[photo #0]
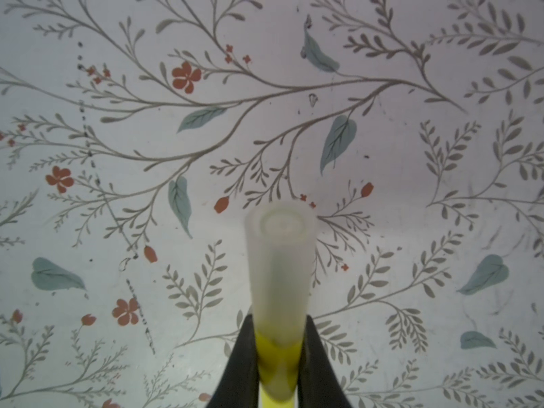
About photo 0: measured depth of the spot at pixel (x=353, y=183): 130 millimeters
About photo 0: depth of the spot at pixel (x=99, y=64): 127 millimeters
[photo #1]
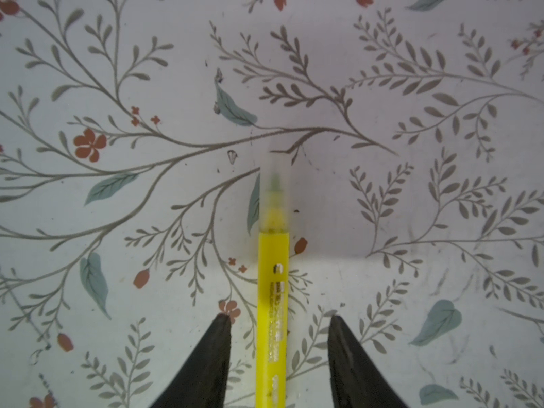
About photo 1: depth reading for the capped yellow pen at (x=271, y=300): 111 millimeters
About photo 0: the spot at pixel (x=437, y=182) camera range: 129 millimeters
